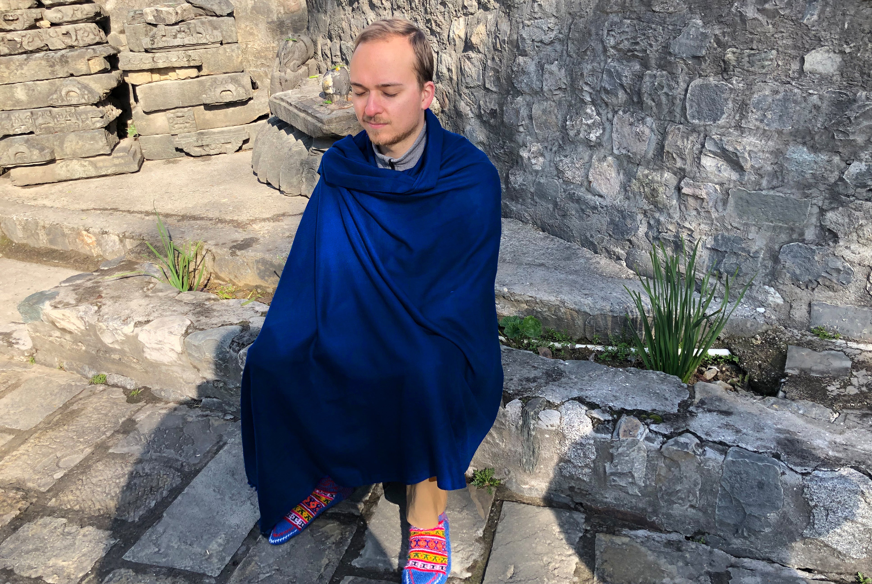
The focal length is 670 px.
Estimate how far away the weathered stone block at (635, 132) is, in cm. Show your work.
Opposite edges: (646, 117), (635, 161)
True size ≈ 19.9 cm
Size in pixels = √((646 − 635)² + (161 − 117)²) = 45 px
Distance = focal length × true size / size in pixels = 670 × 19.9 / 45 = 296.3 cm
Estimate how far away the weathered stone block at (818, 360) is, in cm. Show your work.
Opposite edges: (786, 359), (850, 367)
True size ≈ 23.5 cm
Size in pixels = √((850 − 786)² + (367 − 359)²) = 64 px
Distance = focal length × true size / size in pixels = 670 × 23.5 / 64 = 246.0 cm
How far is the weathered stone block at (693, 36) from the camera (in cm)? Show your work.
Opposite edges: (702, 21), (673, 53)
True size ≈ 16.7 cm
Size in pixels = √((702 − 673)² + (53 − 21)²) = 43 px
Distance = focal length × true size / size in pixels = 670 × 16.7 / 43 = 260.2 cm
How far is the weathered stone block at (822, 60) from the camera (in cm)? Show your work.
Opposite edges: (804, 60), (841, 60)
True size ≈ 12.8 cm
Size in pixels = 841 − 804 = 37 px
Distance = focal length × true size / size in pixels = 670 × 12.8 / 37 = 231.8 cm
